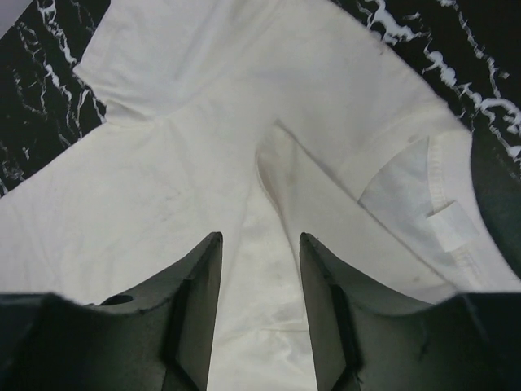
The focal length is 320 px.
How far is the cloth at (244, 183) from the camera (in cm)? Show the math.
True span ≈ 37.4 cm
Endpoints: (106, 117), (465, 289)
Span in the image = sqrt((465 - 106)^2 + (289 - 117)^2) = 398 px
Distance from the camera = focal length * true span / span in the image = 320 * 37.4 / 398 = 30.1 cm
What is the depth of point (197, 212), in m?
0.318
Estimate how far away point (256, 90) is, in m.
0.282
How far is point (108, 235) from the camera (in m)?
0.361
